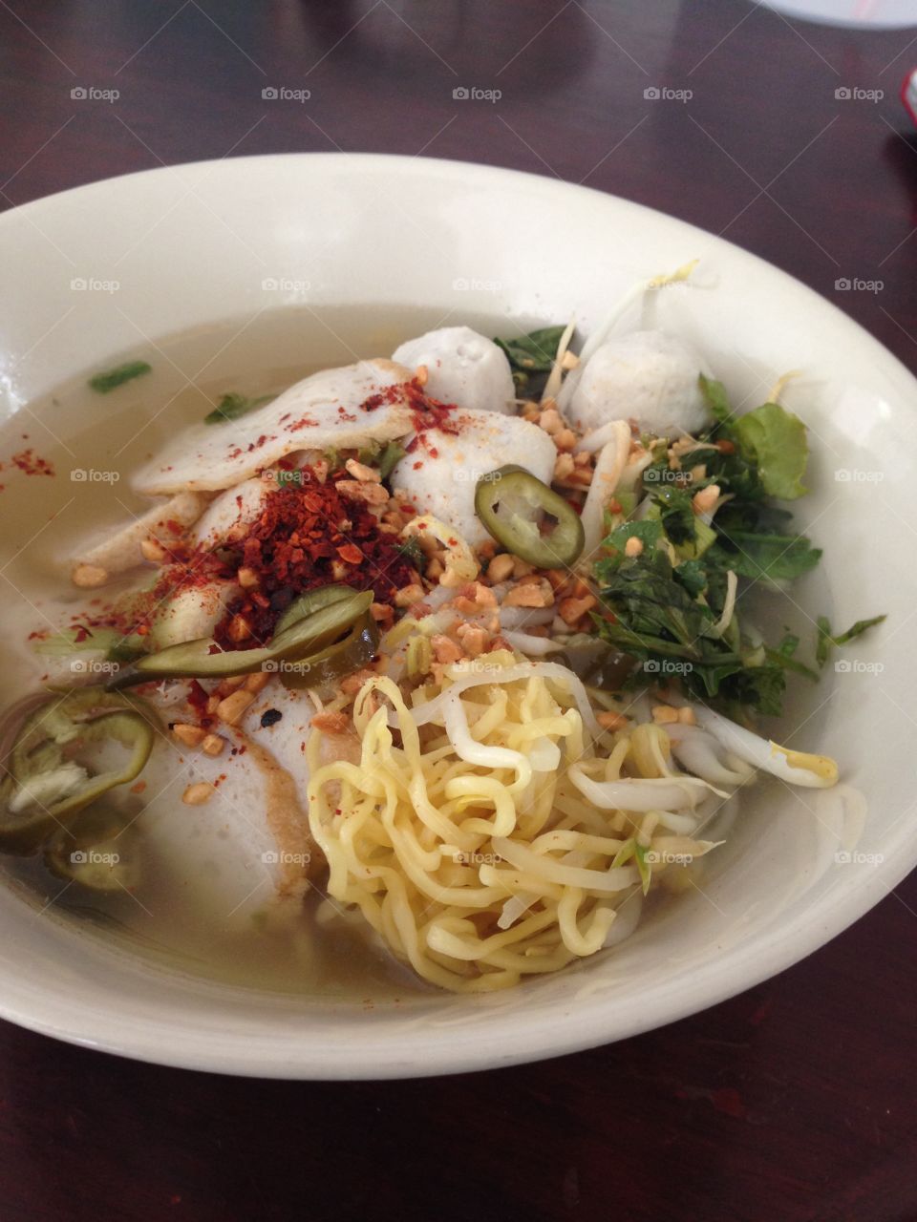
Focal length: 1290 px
How far away does the sliced green chili at (x=253, y=659) sit from the point where this was shot?
The distance from the camera to the sliced green chili at (x=253, y=659) is 25.0 centimetres.
camera to the egg noodle distance pls
Looking through the camera, the egg noodle is about 22.1 centimetres away.
How far from the camera would you say the white fish cake slice at (x=470, y=465) is?
Seen from the camera, the white fish cake slice at (x=470, y=465) lies at a depth of 27.7 centimetres.
What's the distance from my viewpoint to point (x=172, y=229)?
Seen from the camera, point (x=172, y=229) lies at a depth of 31.5 centimetres.
Range to point (x=390, y=261)?
Looking through the camera, point (x=390, y=261) is about 32.9 centimetres away.
50 centimetres: is point (x=50, y=725) farther than that from the camera? Answer yes or no.
no
What distance is point (x=280, y=548) from the camera at?
Measured from the camera, point (x=280, y=548) is 26.3 centimetres away.
